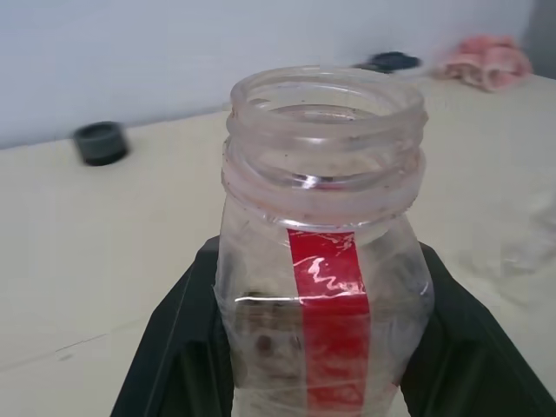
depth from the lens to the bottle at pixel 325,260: 6 centimeters
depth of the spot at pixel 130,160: 44 centimeters
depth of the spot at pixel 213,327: 6 centimeters
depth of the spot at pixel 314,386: 7 centimeters
